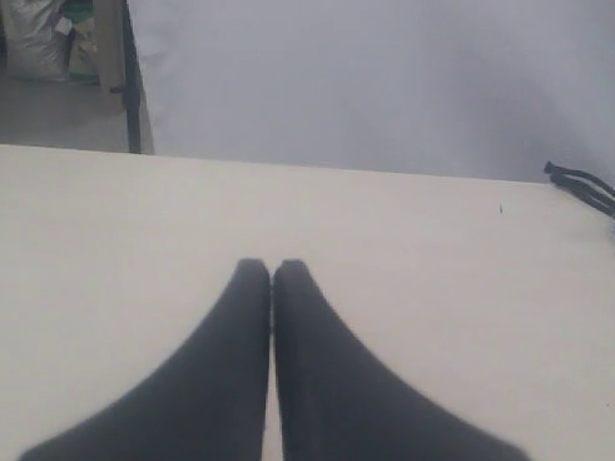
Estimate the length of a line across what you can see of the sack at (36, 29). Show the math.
Actual span ≈ 31.4 cm
Endpoints: (3, 28), (69, 30)
Span in the image = √((69 − 3)² + (30 − 28)²) = 66 px
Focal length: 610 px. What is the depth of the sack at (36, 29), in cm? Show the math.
Distance = focal length × actual span ÷ span in the image = 610 × 31.4 ÷ 66 = 290.2 cm
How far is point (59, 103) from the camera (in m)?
2.834
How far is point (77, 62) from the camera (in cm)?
297.6
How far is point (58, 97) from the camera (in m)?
2.926
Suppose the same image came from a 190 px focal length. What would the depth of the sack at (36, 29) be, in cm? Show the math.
Distance = focal length × actual span ÷ span in the image = 190 × 31.4 ÷ 66 = 90.4 cm
